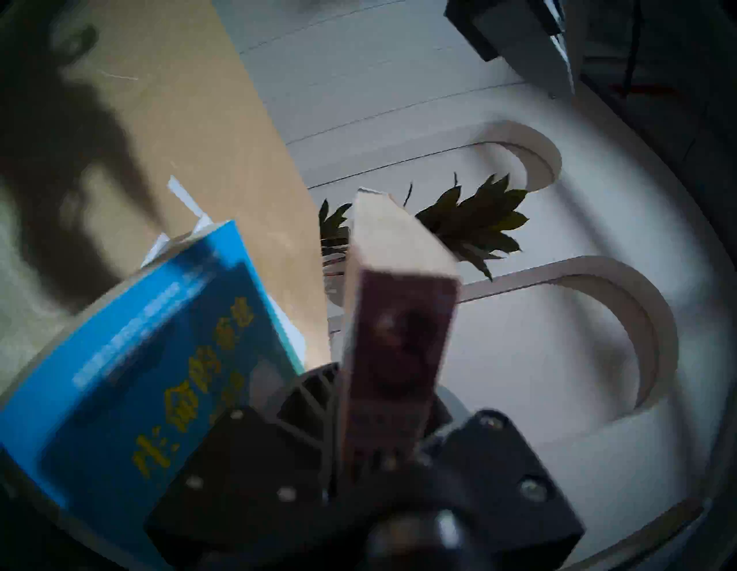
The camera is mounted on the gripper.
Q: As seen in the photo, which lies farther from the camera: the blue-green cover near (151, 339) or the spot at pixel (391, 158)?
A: the spot at pixel (391, 158)
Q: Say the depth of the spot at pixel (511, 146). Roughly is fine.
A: about 2.0 metres
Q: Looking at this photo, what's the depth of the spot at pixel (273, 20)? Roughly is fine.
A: about 1.6 metres
